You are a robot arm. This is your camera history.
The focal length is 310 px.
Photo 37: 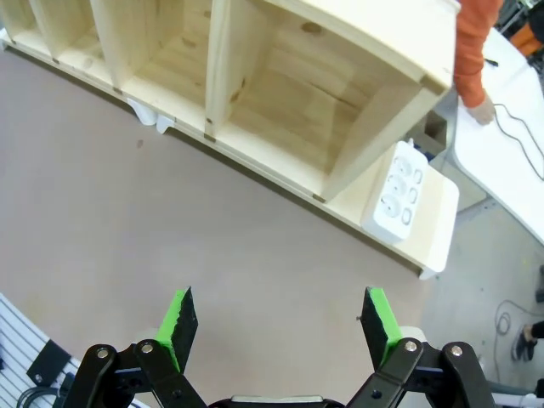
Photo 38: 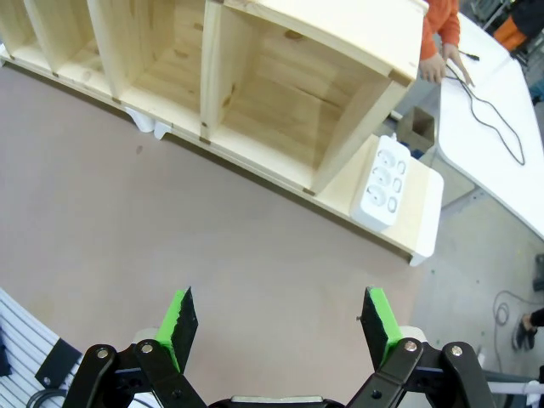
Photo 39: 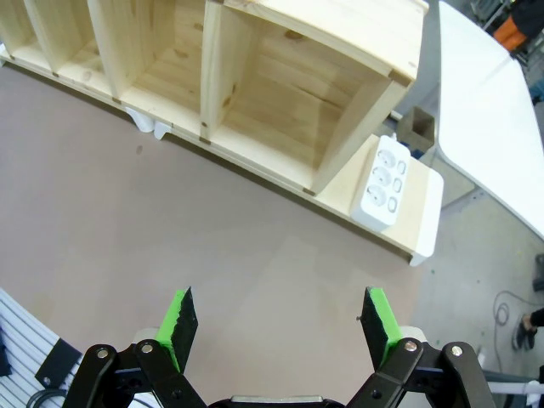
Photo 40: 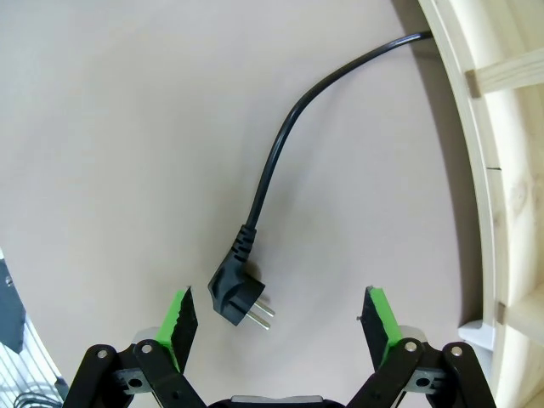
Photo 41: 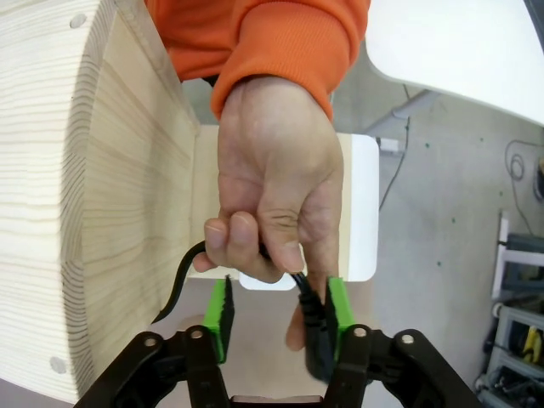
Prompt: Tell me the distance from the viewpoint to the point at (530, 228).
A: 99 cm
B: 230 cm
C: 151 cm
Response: C: 151 cm

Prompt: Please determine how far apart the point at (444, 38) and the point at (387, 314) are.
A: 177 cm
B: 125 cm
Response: B: 125 cm

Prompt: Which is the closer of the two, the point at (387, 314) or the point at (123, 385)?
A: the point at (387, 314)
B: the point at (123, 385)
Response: B: the point at (123, 385)

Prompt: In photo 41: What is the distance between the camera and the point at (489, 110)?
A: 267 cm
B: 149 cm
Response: B: 149 cm

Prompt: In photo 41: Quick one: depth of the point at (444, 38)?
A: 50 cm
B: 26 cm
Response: A: 50 cm

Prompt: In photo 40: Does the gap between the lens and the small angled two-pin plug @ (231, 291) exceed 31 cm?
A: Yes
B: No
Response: B: No

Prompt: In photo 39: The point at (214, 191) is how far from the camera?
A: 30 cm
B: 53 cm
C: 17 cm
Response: B: 53 cm

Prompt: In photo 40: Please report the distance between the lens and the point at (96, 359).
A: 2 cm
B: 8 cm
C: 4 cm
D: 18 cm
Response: B: 8 cm

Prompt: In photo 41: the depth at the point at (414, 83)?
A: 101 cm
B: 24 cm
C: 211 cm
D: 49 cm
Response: D: 49 cm

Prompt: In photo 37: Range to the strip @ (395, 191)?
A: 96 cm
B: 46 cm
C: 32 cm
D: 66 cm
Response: B: 46 cm

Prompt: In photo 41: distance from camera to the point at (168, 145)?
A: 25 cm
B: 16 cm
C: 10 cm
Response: A: 25 cm

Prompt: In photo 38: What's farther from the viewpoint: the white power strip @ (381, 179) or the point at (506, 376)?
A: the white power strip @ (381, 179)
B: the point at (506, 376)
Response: B: the point at (506, 376)

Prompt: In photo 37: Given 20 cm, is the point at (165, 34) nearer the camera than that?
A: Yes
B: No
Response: B: No

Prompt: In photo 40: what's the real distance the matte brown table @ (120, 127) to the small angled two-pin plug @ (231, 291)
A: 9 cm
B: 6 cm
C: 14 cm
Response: C: 14 cm

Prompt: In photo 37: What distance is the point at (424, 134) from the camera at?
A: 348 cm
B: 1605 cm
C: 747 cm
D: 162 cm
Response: D: 162 cm

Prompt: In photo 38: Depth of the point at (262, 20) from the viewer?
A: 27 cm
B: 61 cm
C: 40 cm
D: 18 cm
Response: C: 40 cm

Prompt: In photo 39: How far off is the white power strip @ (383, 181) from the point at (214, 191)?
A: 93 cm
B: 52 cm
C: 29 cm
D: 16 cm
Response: C: 29 cm

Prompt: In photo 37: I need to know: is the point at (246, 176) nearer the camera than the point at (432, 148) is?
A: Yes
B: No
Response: A: Yes

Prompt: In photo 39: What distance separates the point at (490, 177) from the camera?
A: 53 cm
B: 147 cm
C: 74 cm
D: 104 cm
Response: C: 74 cm

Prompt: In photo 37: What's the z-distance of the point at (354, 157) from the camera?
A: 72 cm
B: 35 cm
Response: B: 35 cm

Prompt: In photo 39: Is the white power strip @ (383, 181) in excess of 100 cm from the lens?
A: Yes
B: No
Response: B: No

